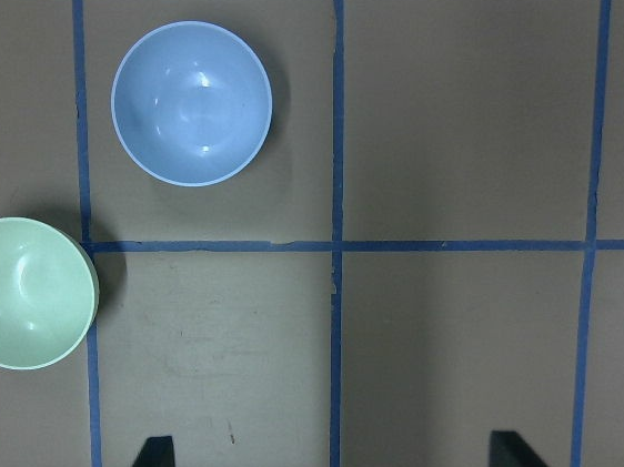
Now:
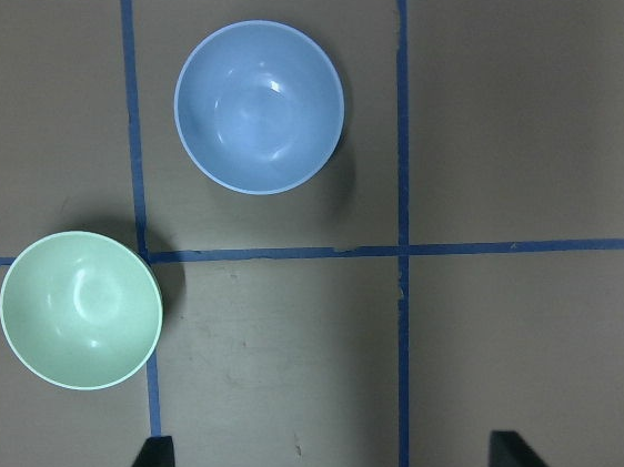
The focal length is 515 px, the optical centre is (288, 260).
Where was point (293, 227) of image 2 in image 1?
[231, 221]
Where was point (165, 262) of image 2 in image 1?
[108, 251]
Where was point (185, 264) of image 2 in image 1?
[127, 254]
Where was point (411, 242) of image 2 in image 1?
[344, 238]
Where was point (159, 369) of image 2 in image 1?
[99, 355]
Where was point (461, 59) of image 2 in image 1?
[394, 64]
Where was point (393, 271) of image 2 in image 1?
[327, 266]
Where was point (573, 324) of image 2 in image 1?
[502, 323]
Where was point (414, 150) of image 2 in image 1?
[348, 150]
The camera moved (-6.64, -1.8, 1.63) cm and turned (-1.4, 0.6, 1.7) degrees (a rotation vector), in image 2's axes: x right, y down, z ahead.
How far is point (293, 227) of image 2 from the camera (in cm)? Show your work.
In image 1: (231, 221)
Lens distortion: small
Corrected for the turn = (231, 221) rotated by (1.4, -0.6, -1.7) degrees = (224, 210)
Parallax in x = 224 - 293 = -69 px
Pixels from centre = 224 - 288 = -64 px
Depth = (focal length * move right - pixels from centre * move ahead) / parallax = (515 * (-6.64) - (-64) * 1.63) / (-69) = (-3419.6 - (-104.32)) / (-69) = -3315.28 / (-69) = 48.0 cm
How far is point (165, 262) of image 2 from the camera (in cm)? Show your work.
In image 1: (108, 251)
Lens distortion: small
Corrected for the turn = (108, 251) rotated by (1.4, -0.6, -1.7) degrees = (101, 244)
Parallax in x = 101 - 165 = -64 px
Pixels from centre = 101 - 288 = -187 px
Depth = (focal length * move right - pixels from centre * move ahead) / parallax = (515 * (-6.64) - (-187) * 1.63) / (-64) = (-3419.6 - (-304.81)) / (-64) = -3114.79 / (-64) = 48.7 cm
